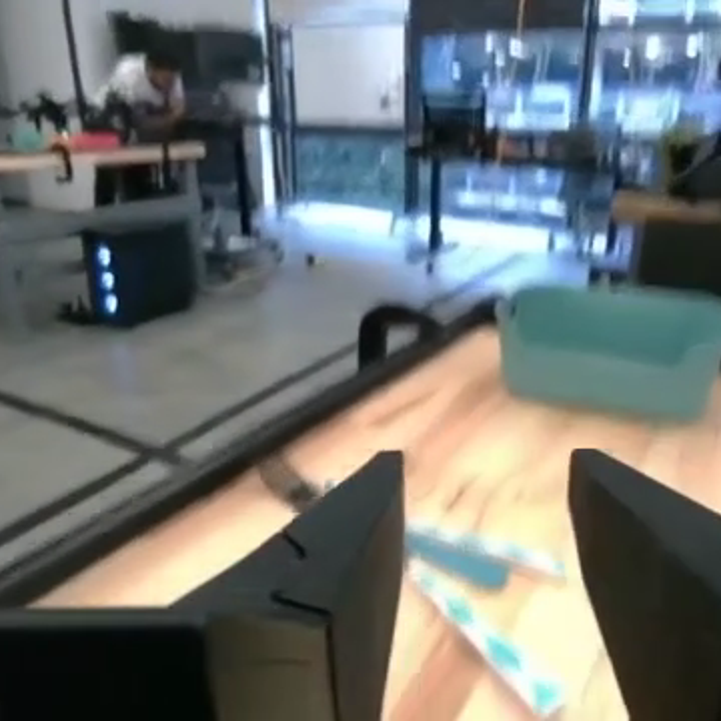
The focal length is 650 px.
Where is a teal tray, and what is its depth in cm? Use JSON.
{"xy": [591, 367], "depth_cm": 56.3}
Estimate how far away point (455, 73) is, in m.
4.331
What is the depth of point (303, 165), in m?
5.066
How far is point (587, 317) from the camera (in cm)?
66.5
